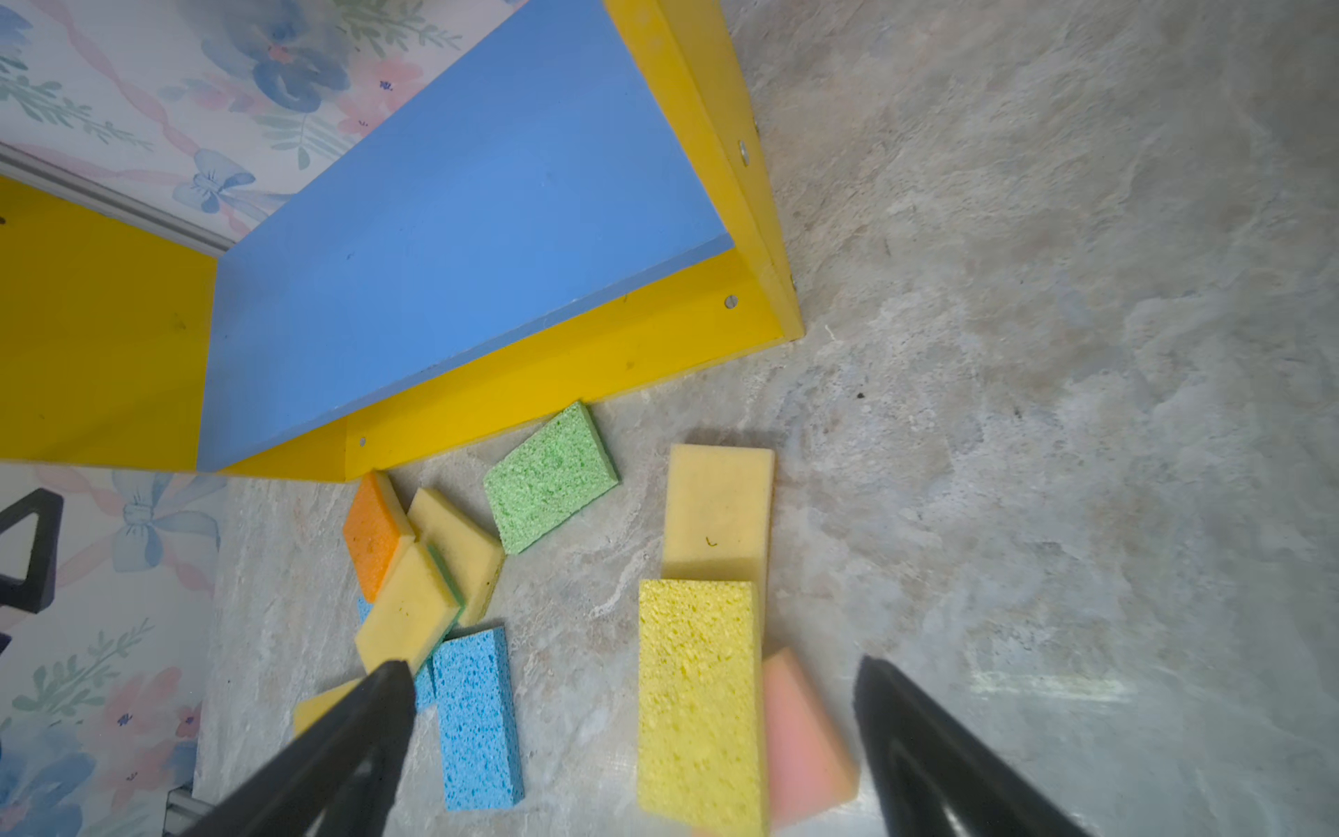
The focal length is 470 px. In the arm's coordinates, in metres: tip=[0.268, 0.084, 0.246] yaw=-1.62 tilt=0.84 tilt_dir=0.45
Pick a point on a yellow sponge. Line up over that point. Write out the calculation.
Yellow sponge: pixel (699, 696)
Going straight down, the gripper lands at: (804, 587)
Error right in the image ≈ -0.057 m
Error up in the image ≈ -0.055 m
Image right, in the arm's axes = (cos(yaw), sin(yaw)) = (cos(-1.62), sin(-1.62)) = (-0.049, -0.999)
Image up, in the arm's axes = (-sin(yaw), cos(yaw)) = (0.999, -0.049)
Move = error right × image right + error up × image up = -0.057 × (-0.049, -0.999) + (-0.055) × (0.999, -0.049) = (-0.052, 0.060) m
Goal = tip + move = (0.268, 0.084) + (-0.052, 0.060) = (0.216, 0.144) m
Length of the move = √((-0.052)² + 0.060²) = 0.079 m
Lined up before moving (within 0.02 m)? 0.079 ≥ 0.02, so no
